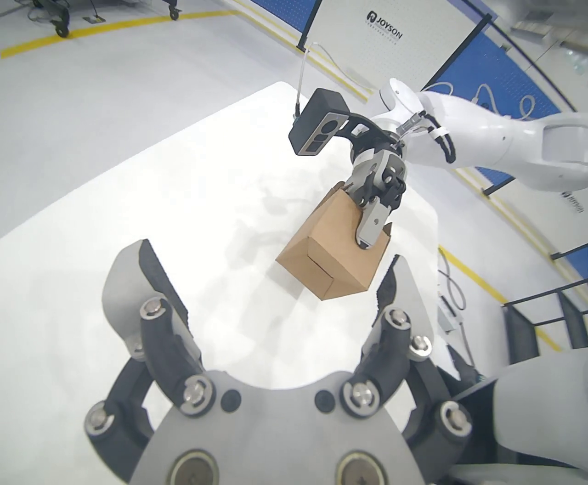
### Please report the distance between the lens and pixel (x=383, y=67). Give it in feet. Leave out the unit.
7.5

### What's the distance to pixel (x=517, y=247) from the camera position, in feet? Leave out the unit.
7.5

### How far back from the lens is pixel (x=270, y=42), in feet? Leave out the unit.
7.4

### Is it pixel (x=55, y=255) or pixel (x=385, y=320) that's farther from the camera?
pixel (x=55, y=255)

